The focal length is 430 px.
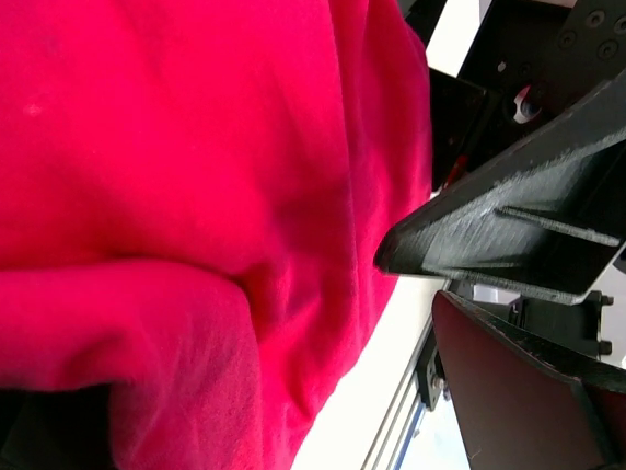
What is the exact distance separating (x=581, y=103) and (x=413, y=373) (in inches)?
13.27

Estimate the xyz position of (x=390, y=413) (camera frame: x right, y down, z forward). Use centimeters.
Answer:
(6.6, 15.3, 36.6)

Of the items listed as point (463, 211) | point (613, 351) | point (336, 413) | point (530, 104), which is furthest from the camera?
point (613, 351)

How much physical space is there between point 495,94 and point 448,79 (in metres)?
0.024

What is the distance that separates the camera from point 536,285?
13.5 cm

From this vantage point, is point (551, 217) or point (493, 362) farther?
point (551, 217)

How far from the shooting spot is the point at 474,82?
19.4 centimetres

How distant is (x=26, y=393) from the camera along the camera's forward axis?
7.0 centimetres

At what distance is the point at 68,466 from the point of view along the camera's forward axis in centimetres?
8.0

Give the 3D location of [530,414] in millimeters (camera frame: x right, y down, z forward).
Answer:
(43, 36, 84)

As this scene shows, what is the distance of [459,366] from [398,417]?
0.952ft

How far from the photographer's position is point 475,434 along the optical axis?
4.42 inches

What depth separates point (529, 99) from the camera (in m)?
0.173

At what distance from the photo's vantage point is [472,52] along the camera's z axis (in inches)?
7.70

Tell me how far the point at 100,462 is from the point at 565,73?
0.190 meters

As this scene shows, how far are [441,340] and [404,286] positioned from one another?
227mm

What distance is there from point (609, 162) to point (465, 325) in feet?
0.209

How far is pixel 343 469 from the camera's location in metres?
0.296

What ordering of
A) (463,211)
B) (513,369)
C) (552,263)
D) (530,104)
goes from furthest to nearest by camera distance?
(530,104), (552,263), (463,211), (513,369)

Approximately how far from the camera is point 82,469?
0.086 m

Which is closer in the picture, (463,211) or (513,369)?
(513,369)

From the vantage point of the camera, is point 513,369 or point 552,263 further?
point 552,263

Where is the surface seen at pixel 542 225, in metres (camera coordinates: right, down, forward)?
(0.065, -0.003, 0.122)
